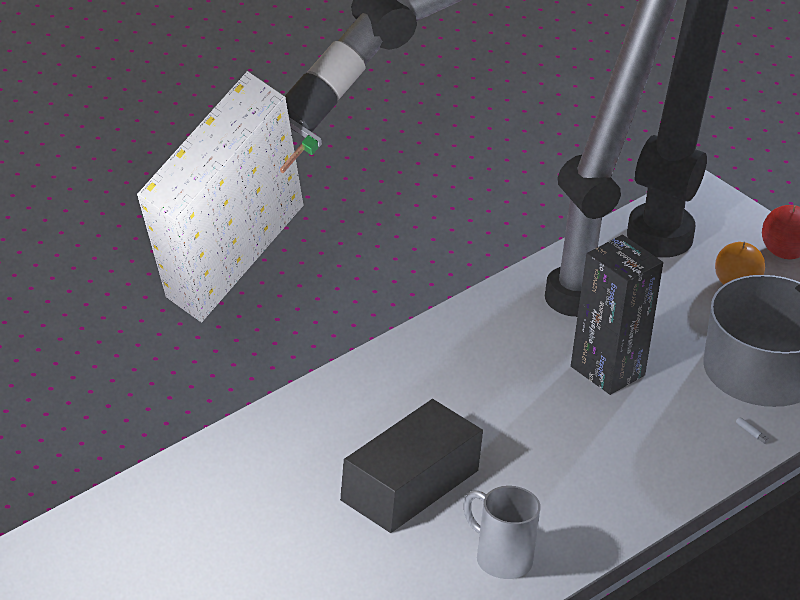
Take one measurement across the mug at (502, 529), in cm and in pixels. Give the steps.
Physical span ≈ 11.4 cm
Edge pixels: (502, 486), (502, 578)
Span in pixels = 578 − 486 = 92 px
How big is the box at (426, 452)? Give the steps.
Physical span ≈ 19.0 cm
Edge pixels: (351, 507), (470, 422)
Span in pixels = √((470 − 351)² + (507 − 422)²) = 146 px
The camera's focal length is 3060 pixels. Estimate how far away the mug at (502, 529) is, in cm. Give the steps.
Depth = focal length × physical span / span in pixels = 3060 × 11.4 / 92 = 379.2 cm
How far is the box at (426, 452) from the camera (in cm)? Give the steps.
Depth = focal length × physical span / span in pixels = 3060 × 19.0 / 146 = 398.2 cm
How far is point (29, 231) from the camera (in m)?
5.628
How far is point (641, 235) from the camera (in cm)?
435.7
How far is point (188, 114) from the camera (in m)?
5.960
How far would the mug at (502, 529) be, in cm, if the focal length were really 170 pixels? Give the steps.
Depth = focal length × physical span / span in pixels = 170 × 11.4 / 92 = 21.1 cm
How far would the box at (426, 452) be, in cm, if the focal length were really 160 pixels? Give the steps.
Depth = focal length × physical span / span in pixels = 160 × 19.0 / 146 = 20.8 cm
